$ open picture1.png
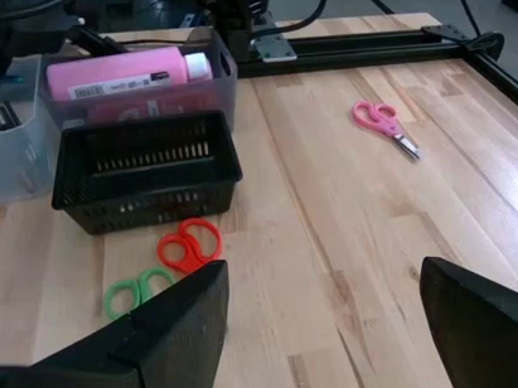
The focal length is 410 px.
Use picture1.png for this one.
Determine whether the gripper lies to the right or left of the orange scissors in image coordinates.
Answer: right
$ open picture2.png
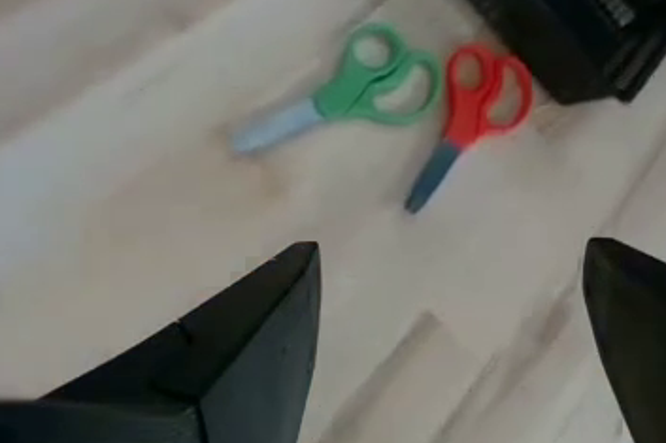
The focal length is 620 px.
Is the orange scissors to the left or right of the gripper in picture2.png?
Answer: right
